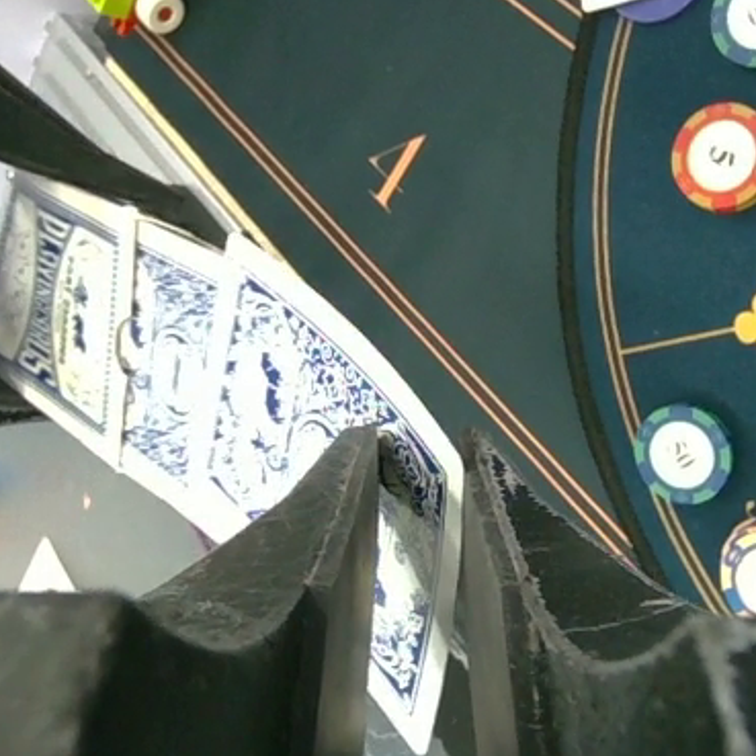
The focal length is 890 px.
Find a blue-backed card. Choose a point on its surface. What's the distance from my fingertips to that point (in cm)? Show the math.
Where the fingertips would meet: at (412, 495), depth ≈ 14.8 cm
Blue-backed card: at (54, 306), depth ≈ 23.9 cm
Ahead = object depth - fingertip depth = 23.9 - 14.8 = 9.1 cm
Right of the fingertips ≈ -9.8 cm
Down from the fingertips ≈ -3.5 cm
Straight-line distance = √(ahead² + right² + down²) = √(9.1² + (-9.8)² + (-3.5)²) = 13.8 cm
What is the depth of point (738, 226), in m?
0.352
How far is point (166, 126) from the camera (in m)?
0.581
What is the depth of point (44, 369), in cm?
24.4
